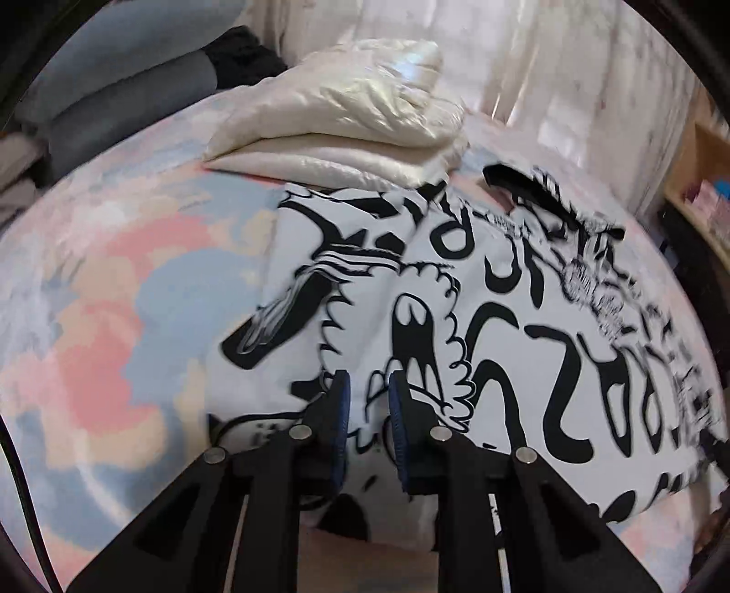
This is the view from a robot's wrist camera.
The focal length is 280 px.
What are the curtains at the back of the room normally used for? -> They are used to cover a window and keep out light or give privacy.
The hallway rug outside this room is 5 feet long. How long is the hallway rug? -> 5 feet
Tell me whether pixel column 383, row 157 is closer to the camera than pixel column 268, row 451. Answer yes or no. -> no
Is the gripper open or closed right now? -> Slightly open
Camera distance of the folded cream puffer jacket seen at column 346, row 123? Answer in inches. No need to be exact. Digits only. -> 8
how far away is pixel column 575, row 235 from the camera in this shot
Answer in inches. No need to be exact. Digits only. -> 12
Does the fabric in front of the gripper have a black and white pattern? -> Yes, it is white with bold black shapes on it.
